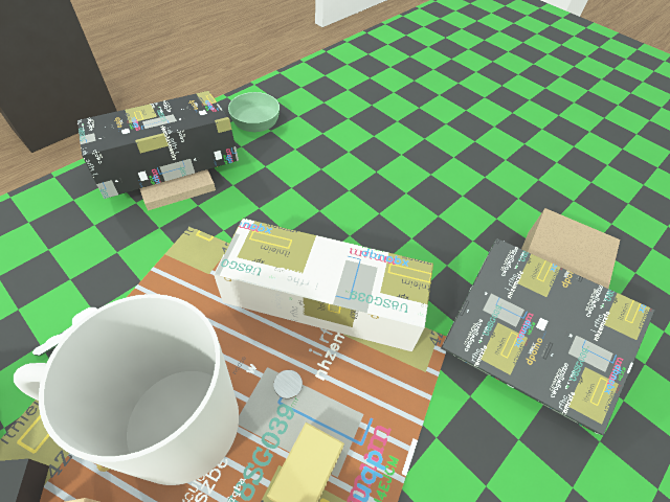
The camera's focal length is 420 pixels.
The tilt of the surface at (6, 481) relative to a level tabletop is 0 degrees.
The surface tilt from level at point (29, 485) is 90 degrees.
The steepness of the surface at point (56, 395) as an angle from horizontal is 89 degrees.
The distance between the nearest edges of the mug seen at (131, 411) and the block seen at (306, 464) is 1.6 in.
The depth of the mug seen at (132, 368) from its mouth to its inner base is 4.2 in.
